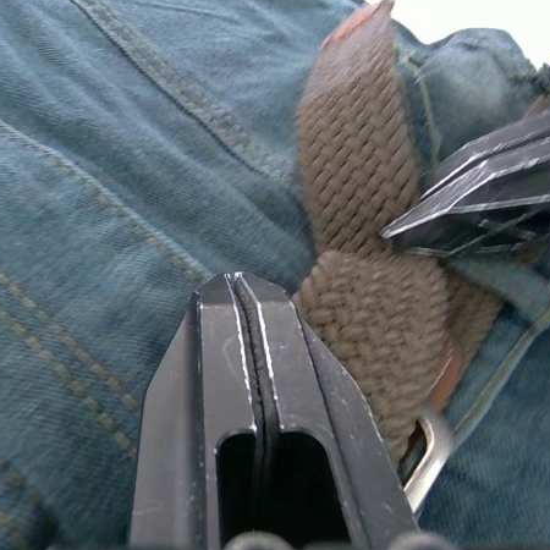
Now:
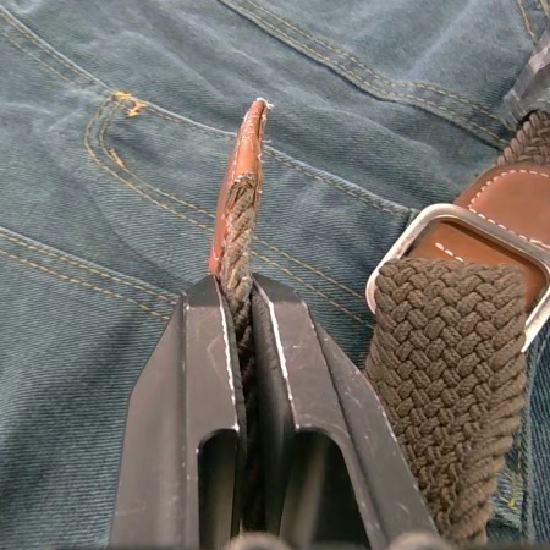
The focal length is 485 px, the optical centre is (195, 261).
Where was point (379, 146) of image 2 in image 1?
[241, 223]
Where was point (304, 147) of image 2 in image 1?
[145, 195]
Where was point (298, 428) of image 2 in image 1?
on the gripper
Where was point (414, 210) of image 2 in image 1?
hidden
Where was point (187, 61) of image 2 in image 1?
[23, 59]
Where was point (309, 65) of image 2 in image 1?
[177, 112]
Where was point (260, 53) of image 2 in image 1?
[123, 81]
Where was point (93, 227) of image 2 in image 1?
out of view
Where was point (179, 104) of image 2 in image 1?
out of view
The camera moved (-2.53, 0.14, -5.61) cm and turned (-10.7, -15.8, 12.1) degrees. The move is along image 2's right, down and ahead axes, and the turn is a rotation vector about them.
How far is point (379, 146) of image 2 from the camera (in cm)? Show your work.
Same point in image 1: (241, 223)
Lens distortion: small
With the camera's turn undone = (241, 223) rotated by (10.7, 15.8, -12.1) degrees = (366, 99)
Shift in y = 99 - 146 = -47 px
Pixels from centre = 99 - 261 = -162 px
Depth = (focal length * move down - pixels from centre * move ahead) / shift = (485 * 0.14 - (-162) * (-5.61)) / (-47) = (67.9 - 908.82) / (-47) = -840.92 / (-47) = 17.9 cm
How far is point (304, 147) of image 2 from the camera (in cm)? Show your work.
Same point in image 1: (145, 195)
Lens distortion: small
With the camera's turn undone = (145, 195) rotated by (10.7, 15.8, -12.1) degrees = (256, 97)
Shift in y = 97 - 147 = -50 px
Pixels from centre = 97 - 261 = -164 px
Depth = (focal length * move down - pixels from centre * move ahead) / shift = (485 * 0.14 - (-164) * (-5.61)) / (-50) = (67.9 - 920.04) / (-50) = -852.14 / (-50) = 17.0 cm
